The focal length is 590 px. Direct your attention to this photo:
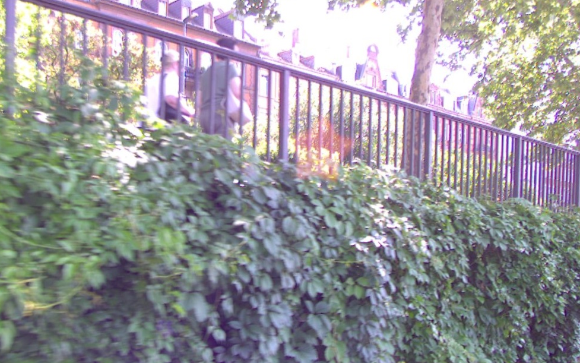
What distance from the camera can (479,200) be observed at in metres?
6.20

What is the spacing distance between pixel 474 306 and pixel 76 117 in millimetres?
4011

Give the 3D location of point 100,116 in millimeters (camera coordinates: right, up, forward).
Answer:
(-966, 320, 2935)

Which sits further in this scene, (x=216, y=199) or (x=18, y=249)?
(x=216, y=199)

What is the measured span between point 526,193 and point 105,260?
614 centimetres

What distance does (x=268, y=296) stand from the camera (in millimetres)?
3187

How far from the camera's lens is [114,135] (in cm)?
304

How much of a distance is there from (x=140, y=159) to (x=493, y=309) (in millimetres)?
4133

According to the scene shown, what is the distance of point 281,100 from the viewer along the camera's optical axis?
4.31 meters

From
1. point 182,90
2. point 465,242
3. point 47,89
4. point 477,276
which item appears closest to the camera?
point 47,89

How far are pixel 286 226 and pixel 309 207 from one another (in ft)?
1.29

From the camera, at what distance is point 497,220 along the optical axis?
18.6 ft

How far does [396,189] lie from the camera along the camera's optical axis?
5.02 metres

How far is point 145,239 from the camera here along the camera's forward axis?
7.84ft

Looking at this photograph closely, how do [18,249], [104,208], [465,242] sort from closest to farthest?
[18,249] < [104,208] < [465,242]

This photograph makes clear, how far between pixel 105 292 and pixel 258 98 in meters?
1.99

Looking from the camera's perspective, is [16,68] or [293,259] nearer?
[16,68]

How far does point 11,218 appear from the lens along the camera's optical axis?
2226mm

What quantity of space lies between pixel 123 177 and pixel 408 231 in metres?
2.21

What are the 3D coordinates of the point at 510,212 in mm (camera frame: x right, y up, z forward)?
(2021, -293, 5855)

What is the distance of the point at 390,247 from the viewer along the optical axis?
3.91m

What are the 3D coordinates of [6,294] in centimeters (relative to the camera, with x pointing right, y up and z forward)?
(-108, -41, 209)

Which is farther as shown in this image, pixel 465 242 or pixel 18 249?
pixel 465 242
